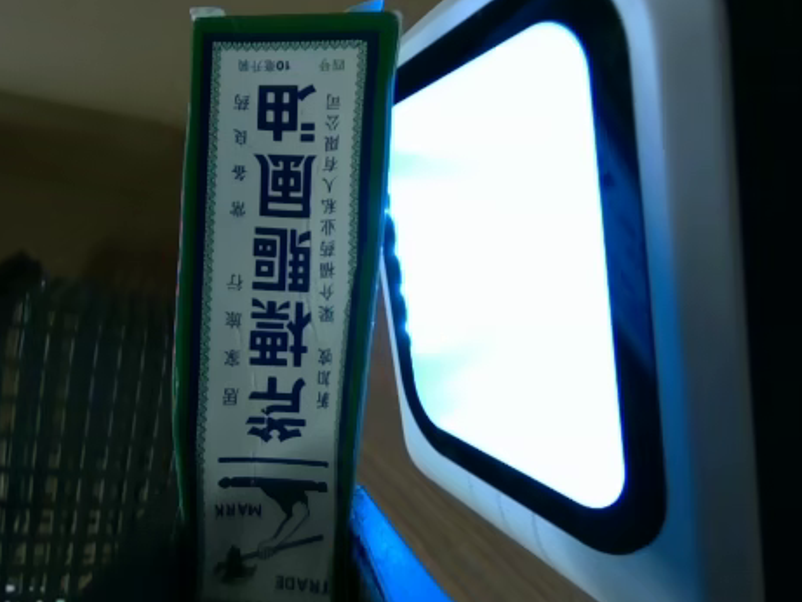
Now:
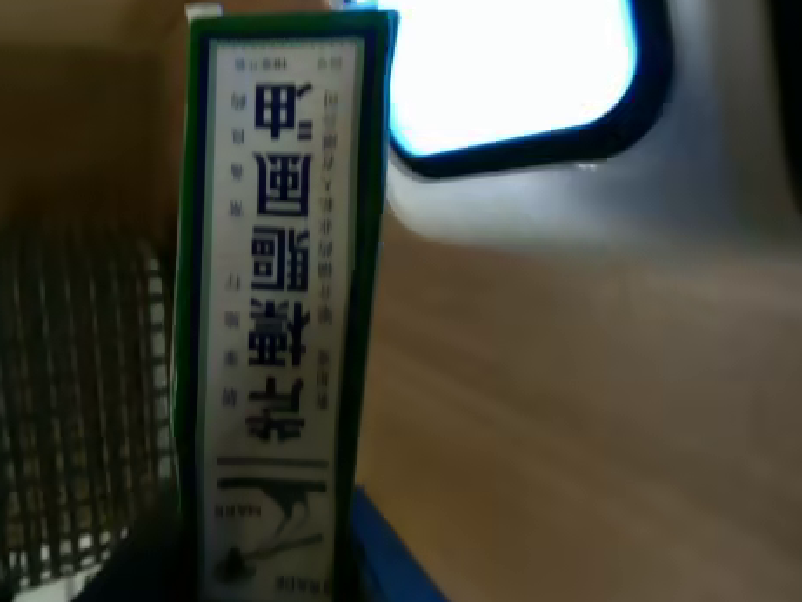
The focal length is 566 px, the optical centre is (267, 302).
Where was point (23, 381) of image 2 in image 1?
[58, 435]
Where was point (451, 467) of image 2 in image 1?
out of view
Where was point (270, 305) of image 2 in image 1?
moved
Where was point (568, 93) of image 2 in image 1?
[573, 472]
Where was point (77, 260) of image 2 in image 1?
[135, 327]
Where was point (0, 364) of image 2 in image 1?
[41, 414]
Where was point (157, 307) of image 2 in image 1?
hidden
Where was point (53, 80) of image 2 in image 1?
[153, 149]
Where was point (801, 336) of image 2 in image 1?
out of view
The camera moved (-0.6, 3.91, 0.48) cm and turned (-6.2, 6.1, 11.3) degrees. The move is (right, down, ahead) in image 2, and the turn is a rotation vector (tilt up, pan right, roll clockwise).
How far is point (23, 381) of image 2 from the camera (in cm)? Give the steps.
Same point in image 1: (58, 435)
Lens distortion: small
Corrected for the turn = (58, 435) rotated by (6.2, -6.1, -11.3) degrees = (18, 421)
Parallax in y = 421 - 381 = 40 px
Pixels from centre = 421 - 302 = 119 px
Depth = (focal length * move down - pixels from centre * move ahead) / parallax = (566 * 3.91 - 119 * 0.48) / 40 = (2213.06 - 57.12) / 40 = 2155.94 / 40 = 53.9 cm
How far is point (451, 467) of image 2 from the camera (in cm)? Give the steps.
Same point in image 1: out of view, so can't triangulate
Depth ≈ 22.5 cm
